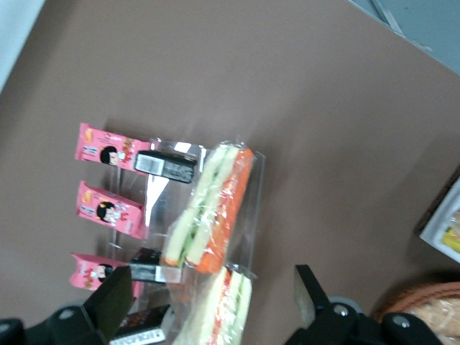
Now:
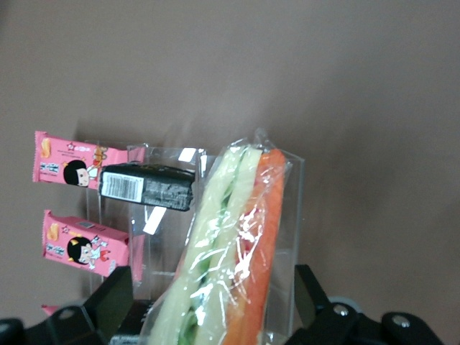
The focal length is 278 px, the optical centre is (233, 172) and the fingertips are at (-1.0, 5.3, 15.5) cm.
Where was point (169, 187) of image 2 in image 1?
[179, 167]
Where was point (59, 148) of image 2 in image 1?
[98, 136]
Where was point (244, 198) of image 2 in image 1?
[226, 174]
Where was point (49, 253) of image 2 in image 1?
[82, 212]
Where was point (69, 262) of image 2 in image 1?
[96, 220]
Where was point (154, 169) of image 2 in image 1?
[170, 155]
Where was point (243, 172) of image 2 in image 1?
[227, 159]
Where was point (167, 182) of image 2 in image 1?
[178, 163]
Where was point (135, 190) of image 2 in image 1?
[158, 167]
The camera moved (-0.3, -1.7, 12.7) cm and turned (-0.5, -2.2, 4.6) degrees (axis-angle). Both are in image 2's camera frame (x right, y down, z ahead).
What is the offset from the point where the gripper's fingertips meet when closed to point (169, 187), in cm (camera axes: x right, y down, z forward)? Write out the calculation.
Same point in image 1: (179, 167)
Lens distortion: small
Corrected for the turn = (179, 167) rotated by (0.5, 2.2, -4.6) degrees = (190, 169)
Shift in x = 190 - 169 = 21 px
Pixels from centre = 190 - 233 = -43 px
Depth = (focal length × move right - pixels from centre × move ahead) / shift = (278 × (-0.3) - (-43) × 12.7) / 21 = (-83.4 - (-546.1)) / 21 = 462.7 / 21 = 22.0 cm
Right of the camera = (x - centre x) × depth / focal length = (169 - 233) × 22.0 / 278 = -5.1 cm
Down from the camera = (y - centre y) × depth / focal length = (187 - 172) × 22.0 / 278 = 1.2 cm
Offset = (right, down, depth) - fingertips = (-5.1, 1.2, 22.0) - (-1.0, 5.3, 15.5) = (-4.1, -4.1, 6.5) cm
Between the fingers? no
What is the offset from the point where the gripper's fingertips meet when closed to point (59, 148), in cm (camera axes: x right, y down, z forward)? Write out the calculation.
Same point in image 1: (98, 136)
Lens distortion: small
Corrected for the turn = (98, 136) rotated by (0.5, 2.2, -4.6) degrees = (108, 145)
Shift in x = 108 - 59 = 49 px
Pixels from centre = 108 - 233 = -125 px
Depth = (focal length × move right - pixels from centre × move ahead) / shift = (278 × (-0.3) - (-125) × 12.7) / 49 = (-83.4 - (-1587.5)) / 49 = 1504.1 / 49 = 30.7 cm
Right of the camera ≈ -19.4 cm
Down from the camera ≈ -2.7 cm
Offset = (right, down, depth) - fingertips = (-19.4, -2.7, 30.7) - (-1.0, 5.3, 15.5) = (-18.4, -8.0, 15.2) cm
Between the fingers? no
